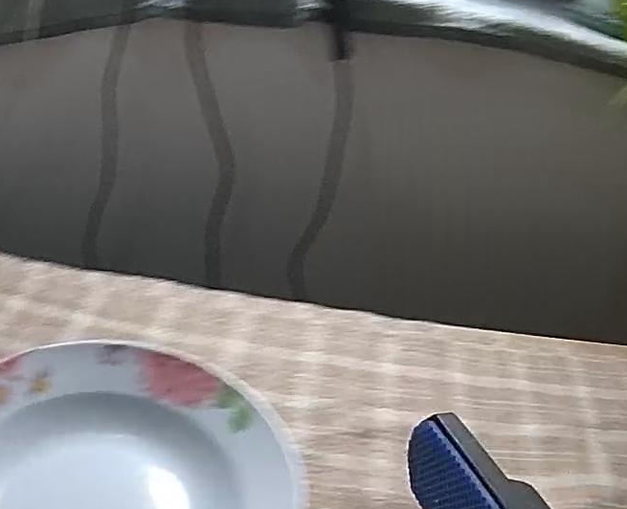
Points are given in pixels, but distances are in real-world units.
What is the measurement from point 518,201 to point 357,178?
143 millimetres

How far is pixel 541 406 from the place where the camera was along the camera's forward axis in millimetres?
349

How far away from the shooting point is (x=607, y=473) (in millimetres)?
306

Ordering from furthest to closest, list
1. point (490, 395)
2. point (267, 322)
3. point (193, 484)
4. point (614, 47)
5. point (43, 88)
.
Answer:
point (43, 88) > point (614, 47) > point (267, 322) > point (490, 395) > point (193, 484)

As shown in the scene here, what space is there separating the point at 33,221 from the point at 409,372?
0.398 metres

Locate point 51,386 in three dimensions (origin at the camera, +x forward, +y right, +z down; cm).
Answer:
(27.0, -12.9, 6.8)

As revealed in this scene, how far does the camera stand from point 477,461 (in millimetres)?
96

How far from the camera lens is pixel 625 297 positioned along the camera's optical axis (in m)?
0.529

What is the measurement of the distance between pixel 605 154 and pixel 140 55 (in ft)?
1.318

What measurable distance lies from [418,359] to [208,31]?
0.948 ft

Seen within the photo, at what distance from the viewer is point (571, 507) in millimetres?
282

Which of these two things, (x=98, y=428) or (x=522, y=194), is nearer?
(x=98, y=428)

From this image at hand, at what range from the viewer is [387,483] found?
0.940ft

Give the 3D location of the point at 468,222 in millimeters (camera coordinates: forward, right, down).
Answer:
(502, 137, -27)

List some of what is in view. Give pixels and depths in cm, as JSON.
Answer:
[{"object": "white floral plate", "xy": [98, 507], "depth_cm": 23.9}]

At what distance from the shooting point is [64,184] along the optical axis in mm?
515

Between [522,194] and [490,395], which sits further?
[522,194]

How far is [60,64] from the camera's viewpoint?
454mm
